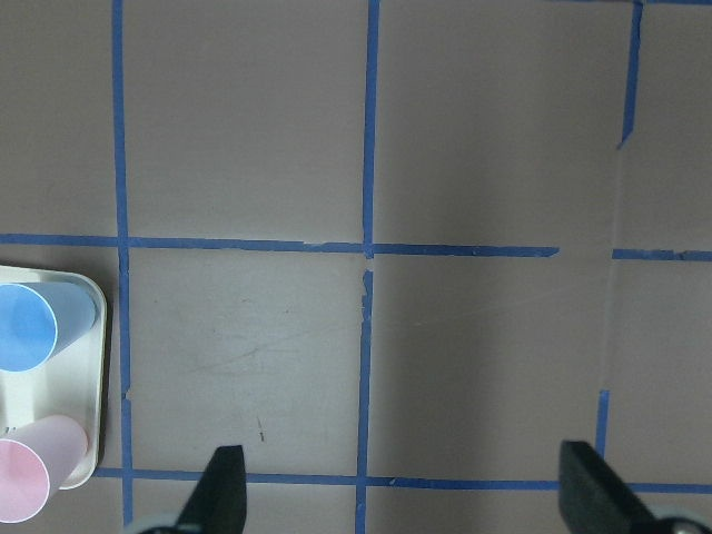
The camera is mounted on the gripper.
gripper has to go right for the cup seen at <40, 453>? Answer yes or no.
Answer:
No
What forward distance along the gripper's axis separates the fingertips from the cup seen at <40, 453>? Report lengths in centimeters. A rough figure will do. Leave out the unit.
Answer:
27
Looking at the wrist camera feed, what's the up/down separation between the cup seen at <40, 453> and the gripper's pointing line? Report lengths in centimeters. A rough figure will do. Leave out the unit. Count up as positive.
Answer:
-13
